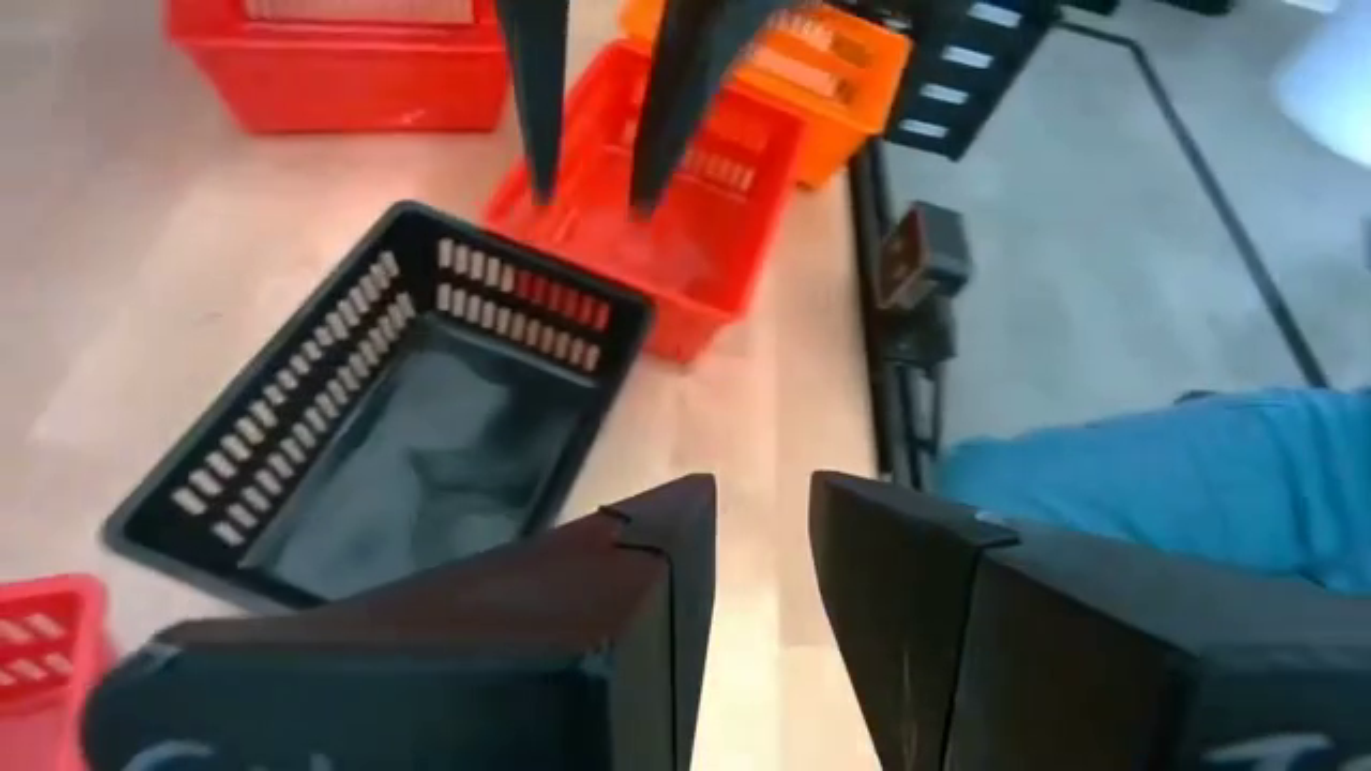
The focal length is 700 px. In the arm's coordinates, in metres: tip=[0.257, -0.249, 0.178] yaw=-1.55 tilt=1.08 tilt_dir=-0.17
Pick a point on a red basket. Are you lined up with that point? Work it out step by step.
Red basket: pixel (682, 255)
Spot straight below the gripper: (559, 759)
Offset right in the picture: about 0.034 m
Offset up in the picture: about 0.256 m
Picture right, in the arm's axes = (cos(yaw), sin(yaw)) = (cos(-1.55), sin(-1.55)) = (0.021, -1.000)
Picture up, in the arm's axes = (-sin(yaw), cos(yaw)) = (1.000, 0.021)
Move = offset right * picture right + offset up * picture up = 0.034 * (0.021, -1.000) + 0.256 * (1.000, 0.021) = (0.257, -0.029) m
Goal = tip + move = (0.257, -0.249) + (0.257, -0.029) = (0.514, -0.278) m
Distance to move = sqrt(0.257^2 + (-0.029)^2) = 0.259 m
Lined up (within 0.02 m)? 0.259 >= 0.02, so no
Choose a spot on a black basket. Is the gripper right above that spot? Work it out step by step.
Black basket: pixel (378, 459)
Spot straight below the gripper: (559, 759)
Offset right in the picture: about -0.087 m
Offset up in the picture: about 0.105 m
Picture right, in the arm's axes = (cos(yaw), sin(yaw)) = (cos(-1.55), sin(-1.55)) = (0.021, -1.000)
Picture up, in the arm's axes = (-sin(yaw), cos(yaw)) = (1.000, 0.021)
Move = offset right * picture right + offset up * picture up = -0.087 * (0.021, -1.000) + 0.105 * (1.000, 0.021) = (0.103, 0.089) m
Goal = tip + move = (0.257, -0.249) + (0.103, 0.089) = (0.360, -0.160) m
Distance to move = sqrt(0.103^2 + 0.089^2) = 0.136 m
Lined up (within 0.02 m)? 0.136 >= 0.02, so no
